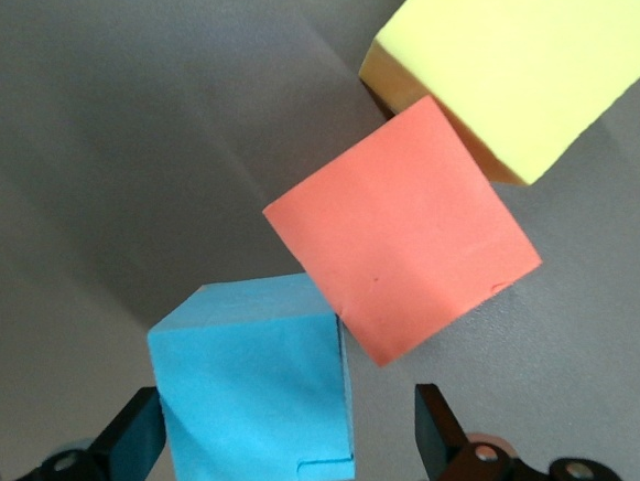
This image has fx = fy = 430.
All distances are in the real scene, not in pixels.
Operator: Find the distance between the point at [317, 276] and the point at [384, 299].
Robot: roughly 0.022 metres
Operator: Find the distance between the point at [148, 324] and the point at [636, 200].
Robot: roughly 0.224 metres
Operator: Find the distance between the point at [67, 425] and the point at [306, 328].
Robot: roughly 0.153 metres
Operator: i need the depth for the point at [306, 328]
Robot: Somewhere near 0.135 metres.
